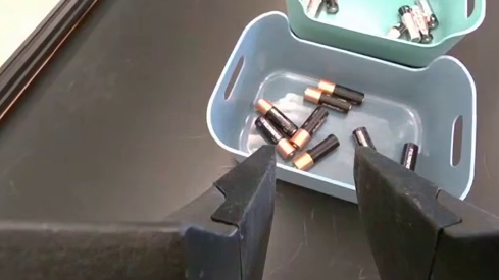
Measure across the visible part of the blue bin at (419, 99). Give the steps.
True span: about 20.4 cm
Opposite edges: (217, 81), (474, 147)
Span in the image = sqrt((474 - 217)^2 + (147 - 81)^2) = 265 px
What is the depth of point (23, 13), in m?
1.435
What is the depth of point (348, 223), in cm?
29.1
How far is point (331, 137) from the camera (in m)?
0.313
